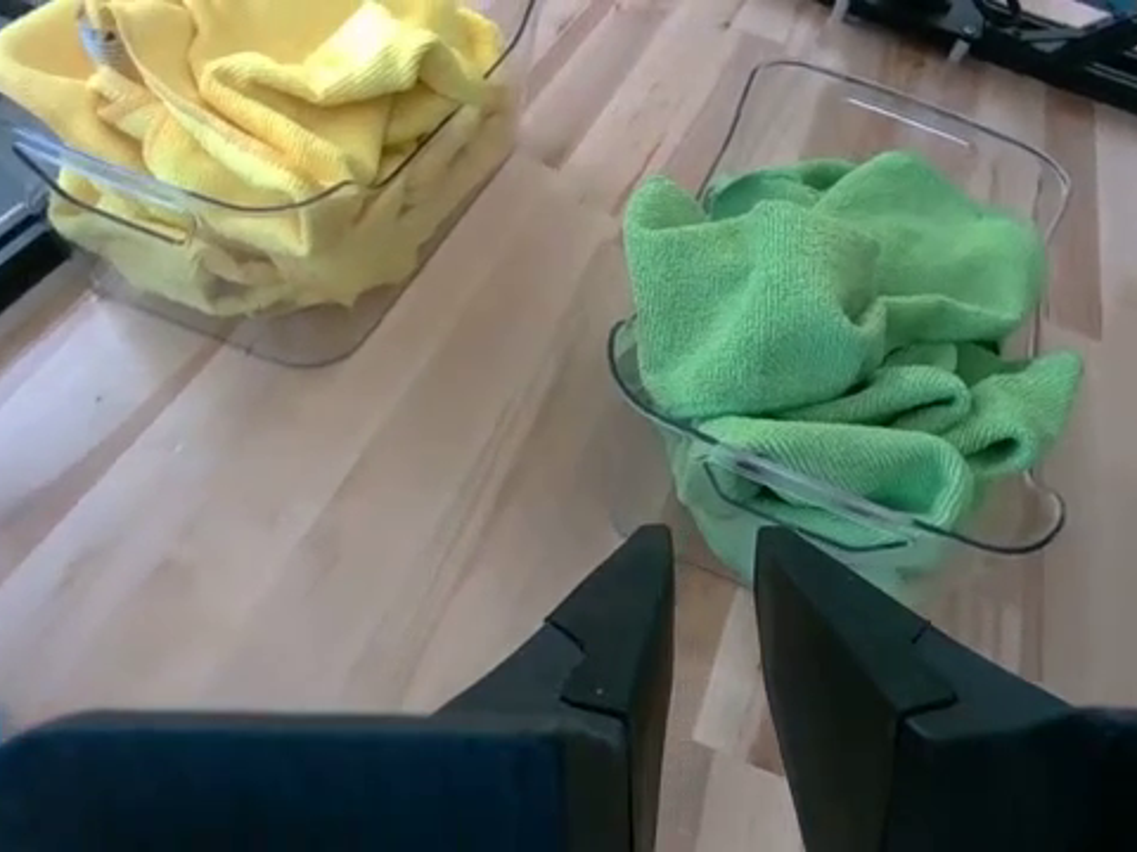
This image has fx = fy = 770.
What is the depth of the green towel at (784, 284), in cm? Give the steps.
Actual span ≈ 18.7 cm
Edges: (626, 222), (1072, 399)
Apparent span = √((1072 - 626)² + (399 - 222)²) = 480 px
Distance = focal length × actual span / apparent span = 770 × 18.7 / 480 = 30.0 cm
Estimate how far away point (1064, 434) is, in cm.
42.5
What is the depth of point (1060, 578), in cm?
37.1
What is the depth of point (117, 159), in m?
0.292
